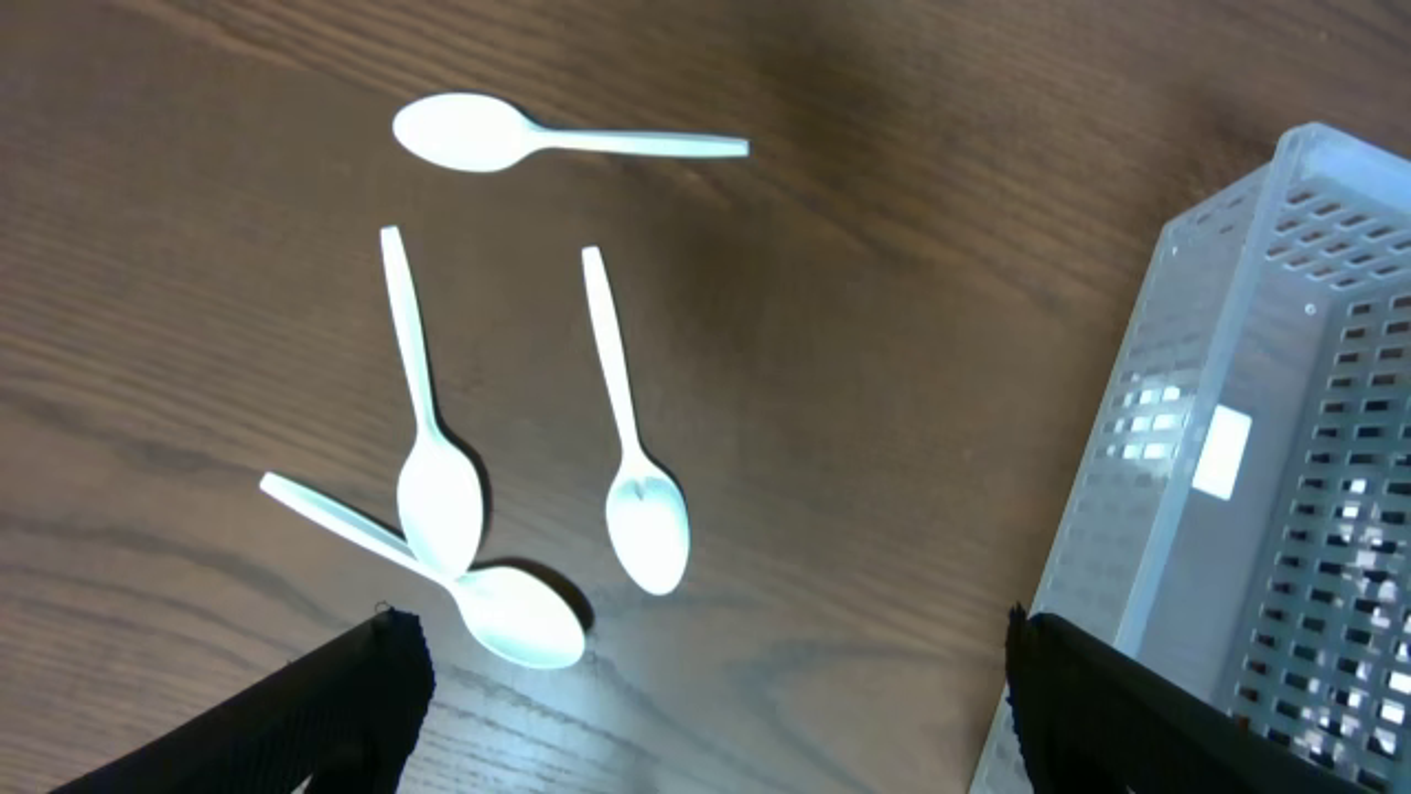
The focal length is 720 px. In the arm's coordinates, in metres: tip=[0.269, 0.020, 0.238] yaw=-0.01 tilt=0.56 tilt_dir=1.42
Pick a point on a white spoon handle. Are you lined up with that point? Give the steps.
White spoon handle: at (393, 254)
Going straight down, the gripper lands at: (663, 521)
Gap right in the picture ≈ -0.132 m
Gap up in the picture ≈ 0.126 m
Picture right, in the arm's axes = (cos(yaw), sin(yaw)) = (cos(-0.01), sin(-0.01)) = (1.000, -0.010)
Picture up, in the arm's axes = (-sin(yaw), cos(yaw)) = (0.010, 1.000)
Move = gap right × picture right + gap up × picture up = -0.132 × (1.000, -0.010) + 0.126 × (0.010, 1.000) = (-0.131, 0.127) m
Target = tip + move = (0.269, 0.020) + (-0.131, 0.127) = (0.138, 0.147) m
Distance to move = √((-0.131)² + 0.127²) = 0.182 m
Lined up (within 0.02 m)? 0.182 ≥ 0.02, so no
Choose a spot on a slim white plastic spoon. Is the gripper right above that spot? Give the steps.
Slim white plastic spoon: at (516, 616)
Going straight down, the gripper lands at: (663, 521)
Gap right in the picture ≈ -0.067 m
Gap up in the picture ≈ -0.044 m
Picture right, in the arm's axes = (cos(yaw), sin(yaw)) = (cos(-0.01), sin(-0.01)) = (1.000, -0.010)
Picture up, in the arm's axes = (-sin(yaw), cos(yaw)) = (0.010, 1.000)
Move = gap right × picture right + gap up × picture up = -0.067 × (1.000, -0.010) + (-0.044) × (0.010, 1.000) = (-0.067, -0.043) m
Target = tip + move = (0.269, 0.020) + (-0.067, -0.043) = (0.202, -0.023) m
Distance to move = √((-0.067)² + (-0.043)²) = 0.080 m
Lined up (within 0.02 m)? 0.080 ≥ 0.02, so no
